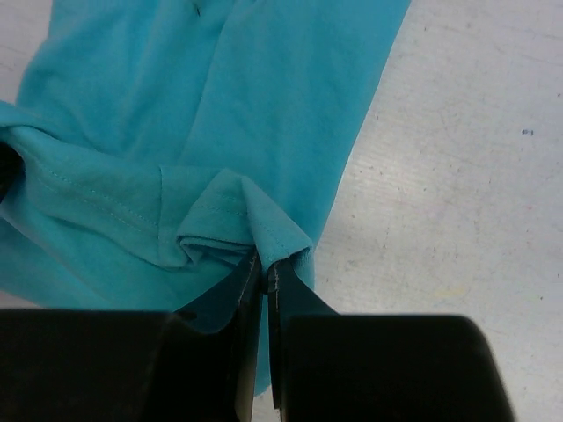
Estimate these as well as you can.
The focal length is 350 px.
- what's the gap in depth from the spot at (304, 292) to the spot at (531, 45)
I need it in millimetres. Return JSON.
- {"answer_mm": 105}
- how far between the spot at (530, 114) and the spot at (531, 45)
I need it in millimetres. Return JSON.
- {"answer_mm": 40}
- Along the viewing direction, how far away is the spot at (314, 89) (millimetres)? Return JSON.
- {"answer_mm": 189}
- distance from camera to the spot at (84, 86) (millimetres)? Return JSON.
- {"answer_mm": 191}
